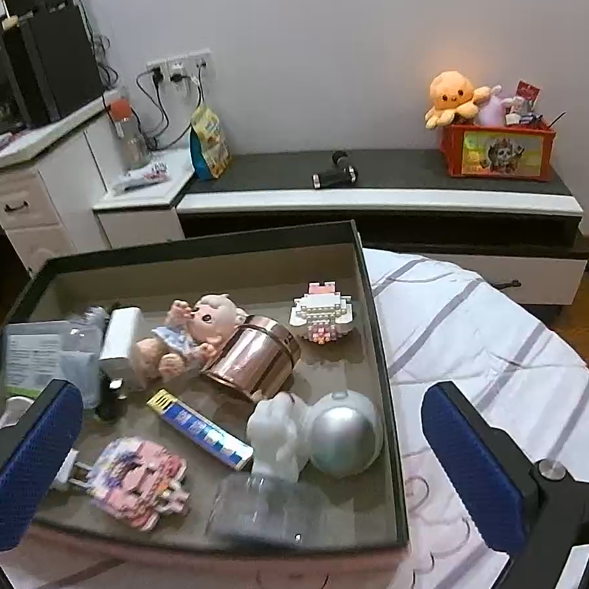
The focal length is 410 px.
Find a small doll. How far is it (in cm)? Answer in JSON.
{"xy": [189, 340], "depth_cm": 27.5}
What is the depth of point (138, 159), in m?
1.399
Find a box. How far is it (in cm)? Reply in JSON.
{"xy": [474, 150], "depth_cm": 97.8}
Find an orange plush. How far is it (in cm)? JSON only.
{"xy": [453, 97], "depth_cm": 94.2}
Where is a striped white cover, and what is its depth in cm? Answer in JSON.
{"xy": [449, 325], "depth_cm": 27.2}
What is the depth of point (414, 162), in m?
1.150
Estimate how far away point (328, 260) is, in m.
0.321
